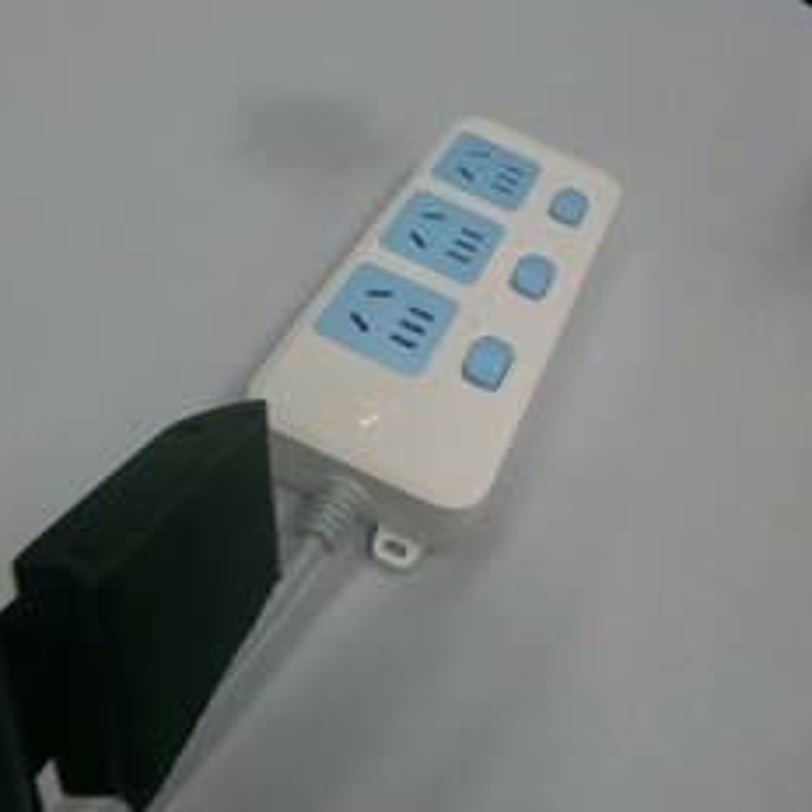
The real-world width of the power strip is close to 0.074 metres.
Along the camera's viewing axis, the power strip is 0.216 metres out.
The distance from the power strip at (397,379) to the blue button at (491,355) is 0.030 metres.
